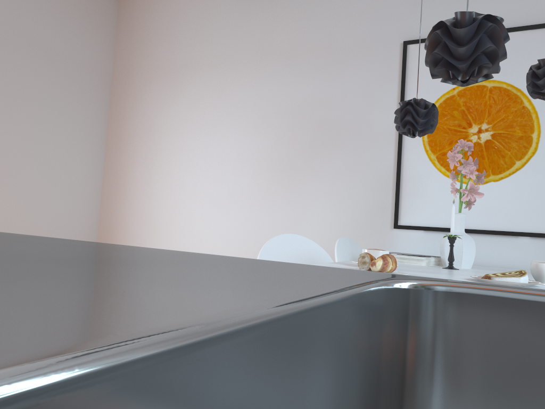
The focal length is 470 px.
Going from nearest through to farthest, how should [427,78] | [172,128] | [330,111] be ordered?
[427,78]
[330,111]
[172,128]

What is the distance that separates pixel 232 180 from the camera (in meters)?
3.13

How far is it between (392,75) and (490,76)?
0.86 meters

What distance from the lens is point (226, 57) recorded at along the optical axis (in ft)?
10.6

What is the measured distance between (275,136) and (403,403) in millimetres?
2832

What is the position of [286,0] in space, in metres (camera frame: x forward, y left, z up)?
(3.05, -0.18, 1.28)

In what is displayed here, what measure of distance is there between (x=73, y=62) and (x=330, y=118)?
1.94 metres

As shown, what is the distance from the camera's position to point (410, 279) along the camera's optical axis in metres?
0.22

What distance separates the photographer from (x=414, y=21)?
8.68ft

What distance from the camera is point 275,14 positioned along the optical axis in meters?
3.08

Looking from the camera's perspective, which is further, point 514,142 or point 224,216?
point 224,216

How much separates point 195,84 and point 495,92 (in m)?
1.92

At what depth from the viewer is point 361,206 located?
2.70 m

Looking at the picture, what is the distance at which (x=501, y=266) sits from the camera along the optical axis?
233 centimetres

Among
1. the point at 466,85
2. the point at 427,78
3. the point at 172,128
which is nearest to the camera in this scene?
the point at 466,85

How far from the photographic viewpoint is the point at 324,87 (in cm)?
287

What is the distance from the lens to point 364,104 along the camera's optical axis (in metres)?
2.74

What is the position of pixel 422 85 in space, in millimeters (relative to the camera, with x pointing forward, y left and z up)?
(2583, -898, 623)

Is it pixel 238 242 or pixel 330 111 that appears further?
pixel 238 242

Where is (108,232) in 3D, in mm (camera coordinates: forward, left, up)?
(3624, 1153, -255)

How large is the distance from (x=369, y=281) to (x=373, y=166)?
257 cm

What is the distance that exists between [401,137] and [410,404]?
254cm

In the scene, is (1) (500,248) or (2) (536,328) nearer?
(2) (536,328)
